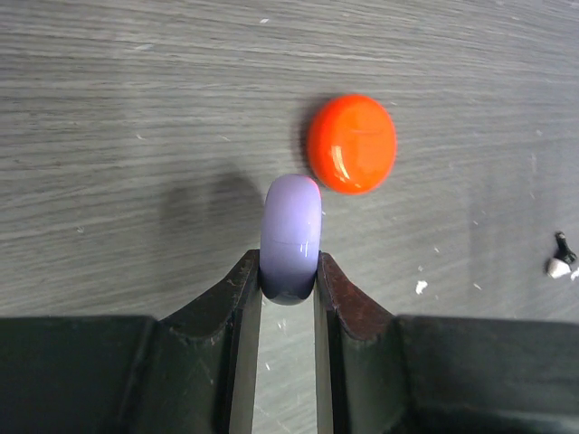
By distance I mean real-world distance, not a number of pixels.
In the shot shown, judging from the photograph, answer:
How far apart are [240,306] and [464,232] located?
0.214 metres

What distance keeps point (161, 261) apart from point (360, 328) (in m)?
0.104

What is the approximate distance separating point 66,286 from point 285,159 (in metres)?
0.107

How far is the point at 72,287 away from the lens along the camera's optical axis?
0.135m

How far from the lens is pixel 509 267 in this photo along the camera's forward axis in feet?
0.946

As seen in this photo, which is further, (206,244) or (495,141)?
(495,141)

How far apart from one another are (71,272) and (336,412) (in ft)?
0.369

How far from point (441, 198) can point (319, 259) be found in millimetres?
141

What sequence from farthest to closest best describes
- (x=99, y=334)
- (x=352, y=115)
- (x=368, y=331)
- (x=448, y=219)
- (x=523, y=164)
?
(x=523, y=164), (x=448, y=219), (x=352, y=115), (x=368, y=331), (x=99, y=334)

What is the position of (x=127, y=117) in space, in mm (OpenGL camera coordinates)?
(-63, 40, -137)

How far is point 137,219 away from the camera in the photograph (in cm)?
14.4

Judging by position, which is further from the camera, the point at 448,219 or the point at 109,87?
the point at 448,219

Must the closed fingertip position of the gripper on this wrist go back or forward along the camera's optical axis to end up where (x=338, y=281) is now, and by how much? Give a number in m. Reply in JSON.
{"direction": "back", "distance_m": 0.041}

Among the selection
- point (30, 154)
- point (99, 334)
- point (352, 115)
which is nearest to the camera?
point (99, 334)

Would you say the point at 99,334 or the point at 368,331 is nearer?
the point at 99,334

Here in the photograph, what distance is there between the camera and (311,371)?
0.198 m

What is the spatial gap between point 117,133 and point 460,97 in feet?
0.689

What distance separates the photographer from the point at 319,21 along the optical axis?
0.174 meters

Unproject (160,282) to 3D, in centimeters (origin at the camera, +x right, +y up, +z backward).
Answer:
(-5.5, -2.7, -15.1)

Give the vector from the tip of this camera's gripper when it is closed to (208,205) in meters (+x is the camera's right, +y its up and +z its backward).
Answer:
(-0.034, 0.023, -0.008)

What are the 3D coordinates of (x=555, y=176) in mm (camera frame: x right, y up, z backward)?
(232, 37, -307)

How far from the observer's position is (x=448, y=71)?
224mm

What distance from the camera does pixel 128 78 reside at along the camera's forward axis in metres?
0.136

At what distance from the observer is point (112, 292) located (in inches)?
5.59

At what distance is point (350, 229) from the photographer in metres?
0.200

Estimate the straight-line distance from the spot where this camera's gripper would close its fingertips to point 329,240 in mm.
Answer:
50

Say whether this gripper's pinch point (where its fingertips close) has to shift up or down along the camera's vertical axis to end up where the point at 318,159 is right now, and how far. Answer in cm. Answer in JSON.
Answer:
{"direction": "up", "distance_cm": 4.5}
